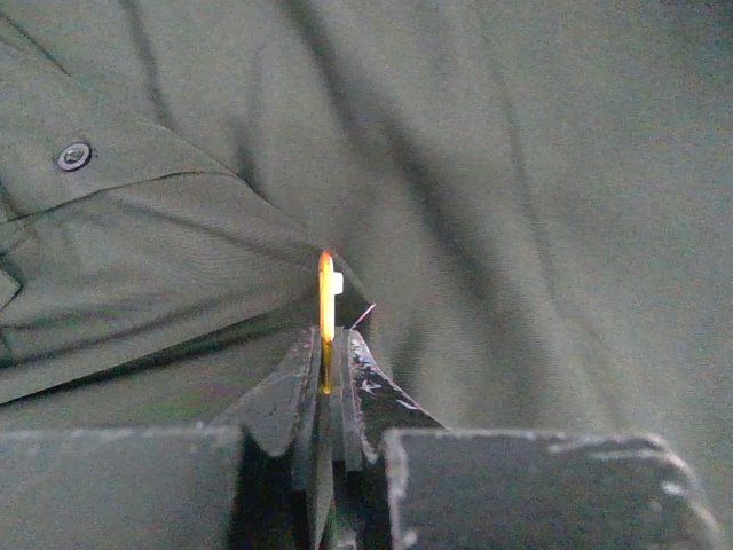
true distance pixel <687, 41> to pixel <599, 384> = 107 mm
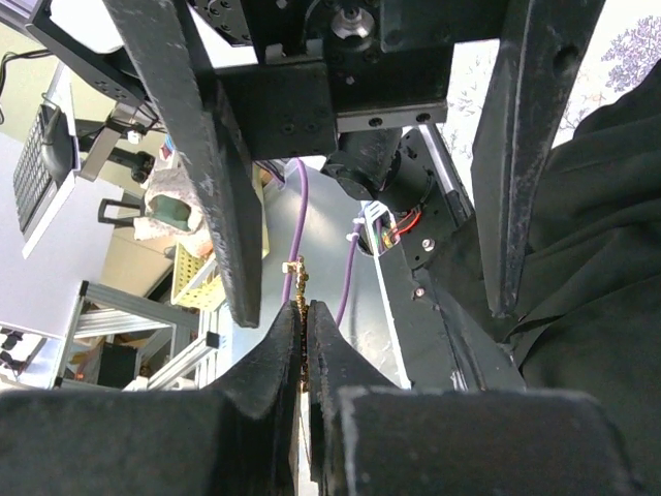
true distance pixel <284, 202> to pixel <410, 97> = 644 mm
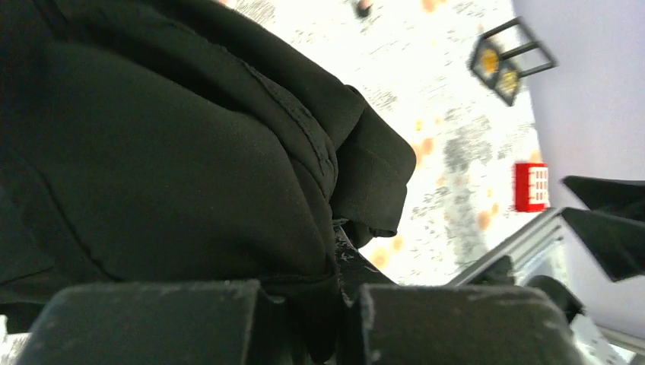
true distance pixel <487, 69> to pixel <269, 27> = 431 mm
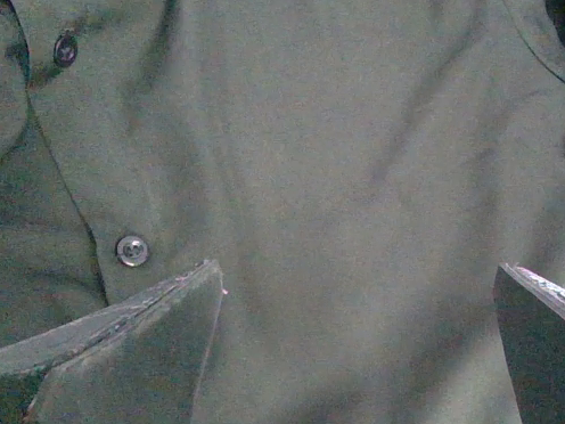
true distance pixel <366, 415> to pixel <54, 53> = 196 mm
